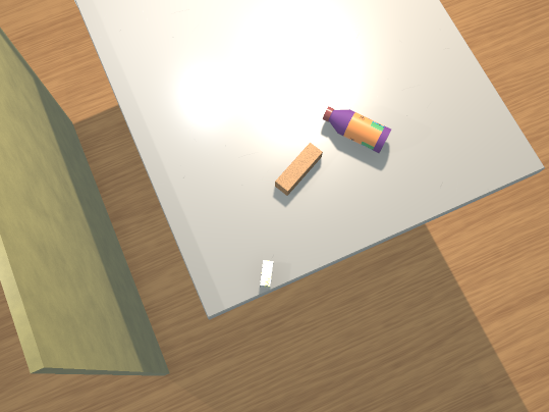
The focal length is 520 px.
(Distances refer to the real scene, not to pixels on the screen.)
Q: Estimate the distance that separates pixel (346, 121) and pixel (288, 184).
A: ~17.6 cm
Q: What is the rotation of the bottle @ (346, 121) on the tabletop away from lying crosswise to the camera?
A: ~28°
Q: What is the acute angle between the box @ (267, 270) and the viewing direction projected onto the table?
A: ~4°
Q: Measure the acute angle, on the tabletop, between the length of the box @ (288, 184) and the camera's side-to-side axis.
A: ~50°
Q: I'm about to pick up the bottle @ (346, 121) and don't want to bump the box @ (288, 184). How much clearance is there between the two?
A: ~5.6 cm
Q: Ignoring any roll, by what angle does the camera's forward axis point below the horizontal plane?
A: ~71°
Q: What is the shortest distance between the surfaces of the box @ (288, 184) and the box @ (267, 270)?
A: ~14.7 cm
